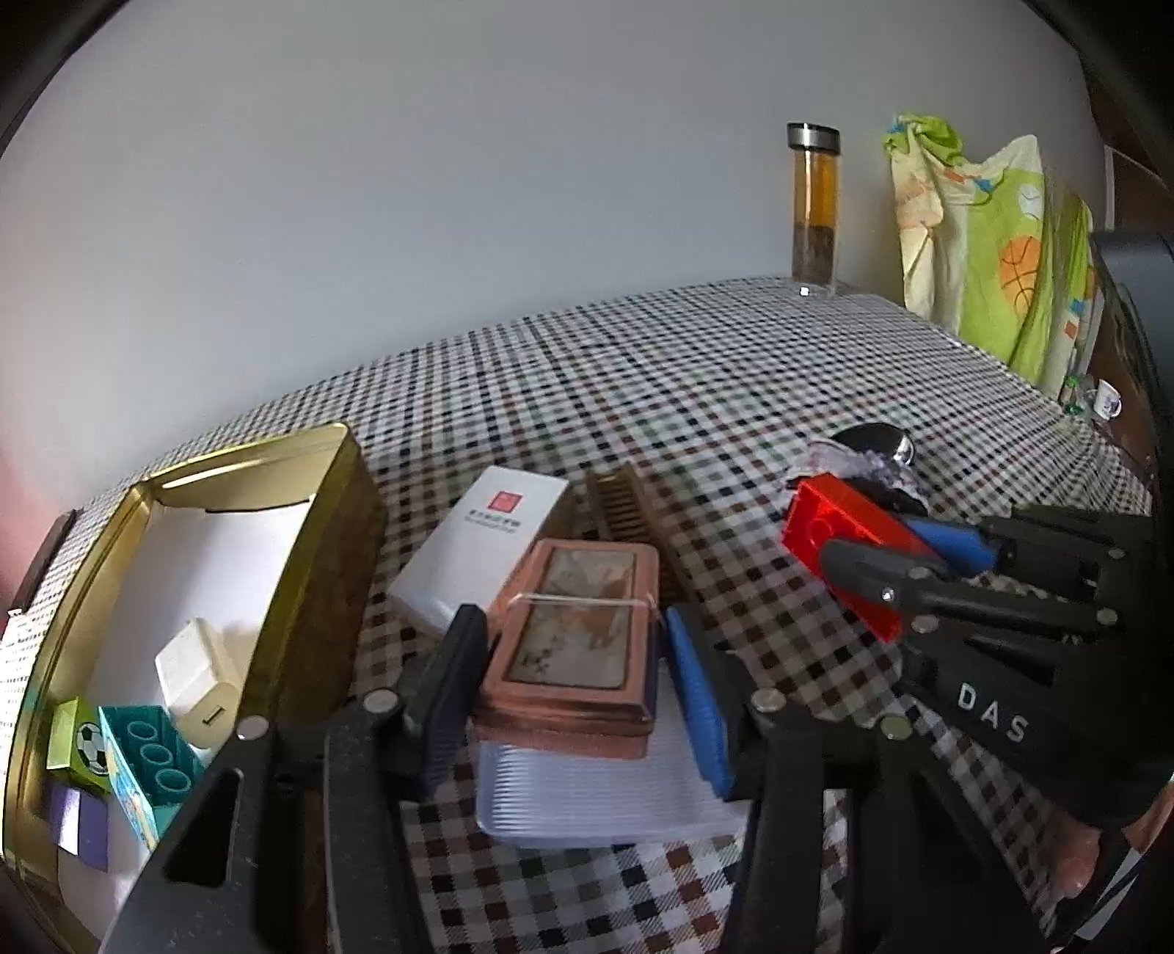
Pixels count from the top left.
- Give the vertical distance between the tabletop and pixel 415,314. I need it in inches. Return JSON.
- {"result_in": 1.2}
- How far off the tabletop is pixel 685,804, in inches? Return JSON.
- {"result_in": 0.8}
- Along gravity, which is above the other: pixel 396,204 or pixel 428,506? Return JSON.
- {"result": "pixel 396,204"}
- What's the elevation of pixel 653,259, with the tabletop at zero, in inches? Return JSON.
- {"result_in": 1.5}
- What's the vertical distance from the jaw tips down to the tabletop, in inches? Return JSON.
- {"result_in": 1.1}
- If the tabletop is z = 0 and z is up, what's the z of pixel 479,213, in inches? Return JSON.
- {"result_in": 4.5}
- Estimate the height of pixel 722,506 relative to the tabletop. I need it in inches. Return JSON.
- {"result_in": 0.0}
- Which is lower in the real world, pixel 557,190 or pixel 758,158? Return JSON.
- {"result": "pixel 557,190"}
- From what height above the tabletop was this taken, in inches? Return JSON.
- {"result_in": 5.5}
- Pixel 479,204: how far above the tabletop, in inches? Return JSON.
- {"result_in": 4.8}
